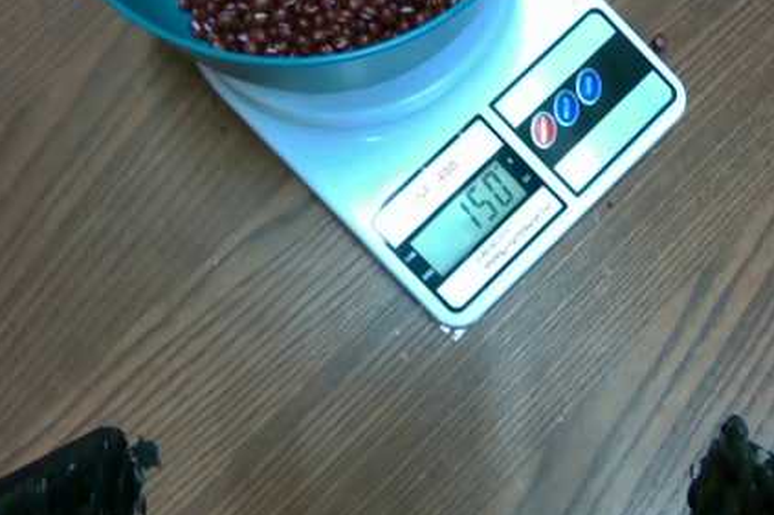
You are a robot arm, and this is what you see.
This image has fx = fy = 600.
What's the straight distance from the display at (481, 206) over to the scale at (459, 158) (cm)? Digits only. 2.2
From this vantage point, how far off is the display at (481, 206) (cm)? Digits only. 25.5
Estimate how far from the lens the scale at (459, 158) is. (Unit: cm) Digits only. 25.5
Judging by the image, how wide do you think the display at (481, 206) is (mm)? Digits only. 20
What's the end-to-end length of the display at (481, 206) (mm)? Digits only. 52
